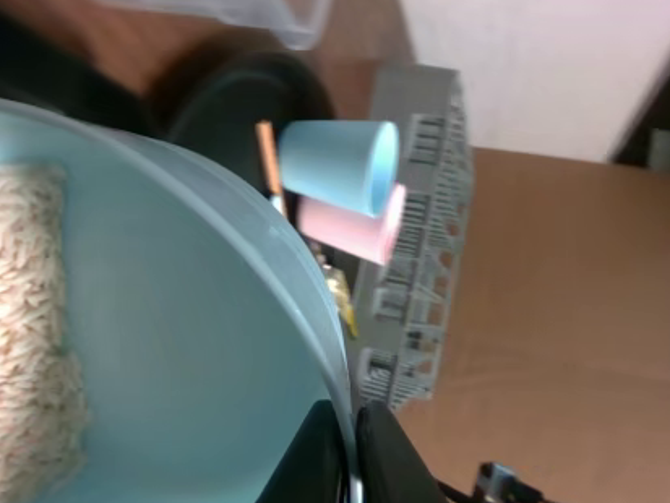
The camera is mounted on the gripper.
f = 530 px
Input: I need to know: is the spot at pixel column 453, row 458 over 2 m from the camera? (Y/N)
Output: N
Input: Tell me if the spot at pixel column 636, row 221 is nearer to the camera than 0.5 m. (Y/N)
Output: N
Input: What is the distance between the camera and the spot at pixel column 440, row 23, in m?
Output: 0.756 m
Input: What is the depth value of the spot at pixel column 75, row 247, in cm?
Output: 13.2 cm
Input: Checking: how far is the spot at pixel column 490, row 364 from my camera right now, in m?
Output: 1.065 m
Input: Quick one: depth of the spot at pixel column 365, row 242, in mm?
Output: 458 mm
